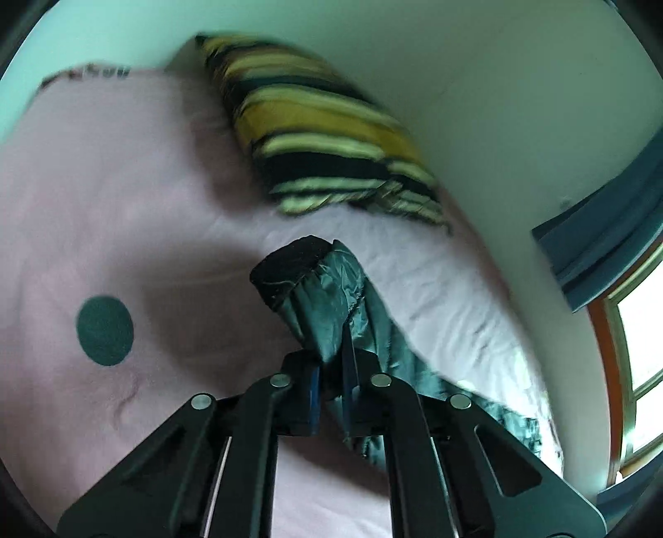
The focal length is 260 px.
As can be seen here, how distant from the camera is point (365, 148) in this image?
0.812 ft

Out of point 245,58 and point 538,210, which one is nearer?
point 245,58

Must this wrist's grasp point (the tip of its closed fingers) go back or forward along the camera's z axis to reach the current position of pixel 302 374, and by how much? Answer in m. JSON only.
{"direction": "back", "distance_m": 0.045}

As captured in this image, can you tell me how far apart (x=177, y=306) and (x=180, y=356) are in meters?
0.029

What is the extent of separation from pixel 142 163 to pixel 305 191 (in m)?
0.140

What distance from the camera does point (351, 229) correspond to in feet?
0.898

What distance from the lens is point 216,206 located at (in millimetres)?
180

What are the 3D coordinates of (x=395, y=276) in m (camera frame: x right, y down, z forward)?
(0.069, 0.012, 0.278)

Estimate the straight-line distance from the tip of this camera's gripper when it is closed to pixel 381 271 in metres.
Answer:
0.149

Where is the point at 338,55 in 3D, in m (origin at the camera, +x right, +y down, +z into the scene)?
(0.012, -0.497, 0.457)

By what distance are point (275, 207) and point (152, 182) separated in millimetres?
110

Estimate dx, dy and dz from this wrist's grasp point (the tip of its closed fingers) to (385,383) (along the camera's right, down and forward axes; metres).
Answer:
(0.017, 0.004, -0.054)

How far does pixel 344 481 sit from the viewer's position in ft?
0.403

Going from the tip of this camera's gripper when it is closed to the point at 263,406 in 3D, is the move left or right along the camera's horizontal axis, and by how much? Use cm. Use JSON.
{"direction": "left", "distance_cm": 2.0}

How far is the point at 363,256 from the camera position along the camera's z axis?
0.863ft

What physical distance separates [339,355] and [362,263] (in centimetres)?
16.0

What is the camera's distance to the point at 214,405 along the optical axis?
64 mm

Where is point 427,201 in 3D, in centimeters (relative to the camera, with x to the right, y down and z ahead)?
(14.1, -9.7, 36.2)

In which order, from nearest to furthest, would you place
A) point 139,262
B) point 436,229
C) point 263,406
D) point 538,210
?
point 263,406 → point 139,262 → point 436,229 → point 538,210

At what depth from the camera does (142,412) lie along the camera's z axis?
8.5 centimetres

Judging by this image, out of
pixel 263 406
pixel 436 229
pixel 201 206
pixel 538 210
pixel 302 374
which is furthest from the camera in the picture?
pixel 538 210

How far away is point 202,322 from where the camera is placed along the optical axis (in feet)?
0.436

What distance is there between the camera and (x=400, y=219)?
35.5cm

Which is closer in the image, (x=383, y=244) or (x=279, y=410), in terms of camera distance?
(x=279, y=410)

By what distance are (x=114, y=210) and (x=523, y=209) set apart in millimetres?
843

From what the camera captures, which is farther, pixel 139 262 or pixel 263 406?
pixel 139 262

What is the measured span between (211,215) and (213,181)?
0.039 metres
